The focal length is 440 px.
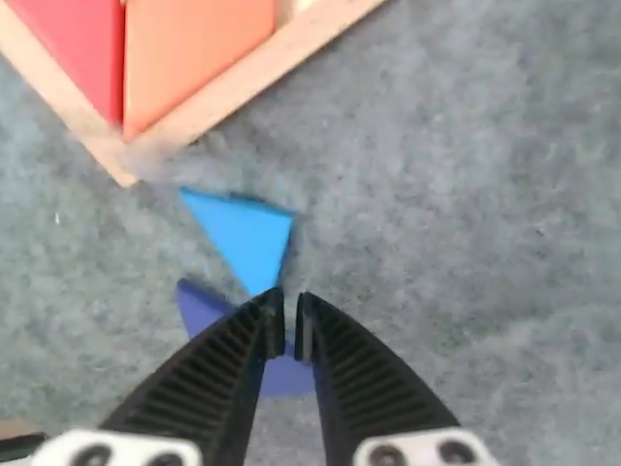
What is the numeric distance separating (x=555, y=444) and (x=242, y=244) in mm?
159

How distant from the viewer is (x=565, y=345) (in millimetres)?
167

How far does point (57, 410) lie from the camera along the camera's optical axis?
163 mm

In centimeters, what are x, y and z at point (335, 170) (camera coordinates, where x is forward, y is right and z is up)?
(13.8, 0.9, 1.8)

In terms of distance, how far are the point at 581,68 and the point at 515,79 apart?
0.79 inches

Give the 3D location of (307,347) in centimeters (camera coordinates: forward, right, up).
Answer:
(11.5, 0.0, -3.1)

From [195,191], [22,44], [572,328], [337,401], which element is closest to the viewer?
[337,401]

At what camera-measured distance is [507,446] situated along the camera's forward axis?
0.184m

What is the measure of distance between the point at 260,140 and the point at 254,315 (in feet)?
0.171

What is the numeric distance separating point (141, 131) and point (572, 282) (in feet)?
0.497

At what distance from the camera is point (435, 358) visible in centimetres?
16.5

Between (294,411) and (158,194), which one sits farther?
(294,411)

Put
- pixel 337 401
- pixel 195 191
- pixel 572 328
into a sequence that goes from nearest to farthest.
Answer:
pixel 337 401, pixel 195 191, pixel 572 328

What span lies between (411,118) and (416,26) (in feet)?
0.083

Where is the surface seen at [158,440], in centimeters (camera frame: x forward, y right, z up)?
(7.6, -2.5, -3.6)

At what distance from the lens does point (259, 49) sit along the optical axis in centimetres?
11.4

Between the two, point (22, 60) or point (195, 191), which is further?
point (195, 191)

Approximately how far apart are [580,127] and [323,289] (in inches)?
3.80

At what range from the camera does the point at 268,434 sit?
0.173 m

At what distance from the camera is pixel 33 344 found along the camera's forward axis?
6.01 inches

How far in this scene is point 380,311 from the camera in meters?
0.157

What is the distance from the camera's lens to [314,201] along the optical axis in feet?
0.463

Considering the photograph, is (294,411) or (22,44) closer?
(22,44)
